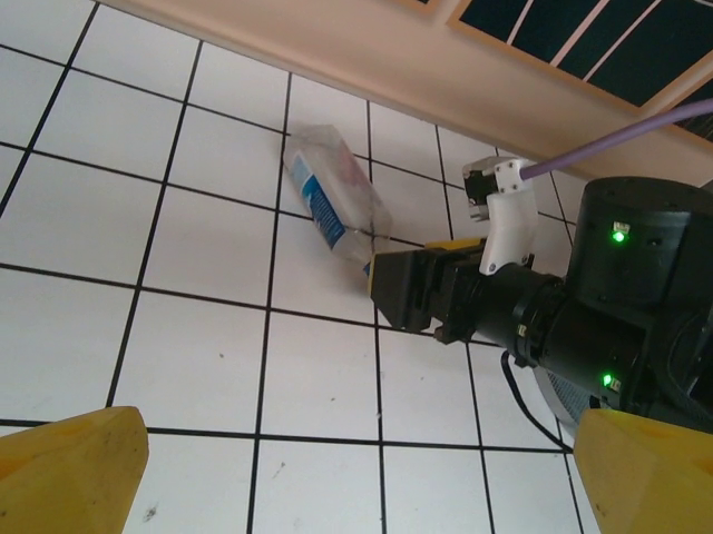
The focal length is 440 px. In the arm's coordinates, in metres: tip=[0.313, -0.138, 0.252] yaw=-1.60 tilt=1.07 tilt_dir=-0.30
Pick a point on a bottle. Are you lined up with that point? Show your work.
Bottle: pixel (345, 206)
Spot straight below the gripper: (192, 498)
Offset right in the picture ≈ 0.079 m
Offset up in the picture ≈ 0.227 m
Picture right, in the arm's axes = (cos(yaw), sin(yaw)) = (cos(-1.60), sin(-1.60)) = (-0.029, -1.000)
Picture up, in the arm's axes = (-sin(yaw), cos(yaw)) = (1.000, -0.029)
Move = offset right × picture right + offset up × picture up = 0.079 × (-0.029, -1.000) + 0.227 × (1.000, -0.029) = (0.225, -0.086) m
Target = tip + move = (0.313, -0.138) + (0.225, -0.086) = (0.538, -0.224) m
Length of the move = √(0.225² + (-0.086)²) = 0.241 m
Lined up (within 0.02 m)? 0.241 ≥ 0.02, so no
